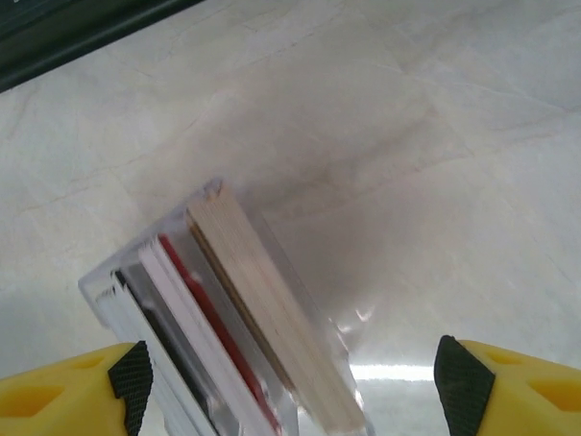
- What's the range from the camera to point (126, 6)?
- 18.0 cm.
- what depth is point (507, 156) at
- 15.6 cm.
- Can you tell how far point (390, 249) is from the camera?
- 17.6 cm.
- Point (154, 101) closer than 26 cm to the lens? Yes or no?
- Yes.
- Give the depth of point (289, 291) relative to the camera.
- 11.4 cm.
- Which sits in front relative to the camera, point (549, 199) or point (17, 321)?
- Point (549, 199).
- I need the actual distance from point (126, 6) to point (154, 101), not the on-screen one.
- 4.5 cm.
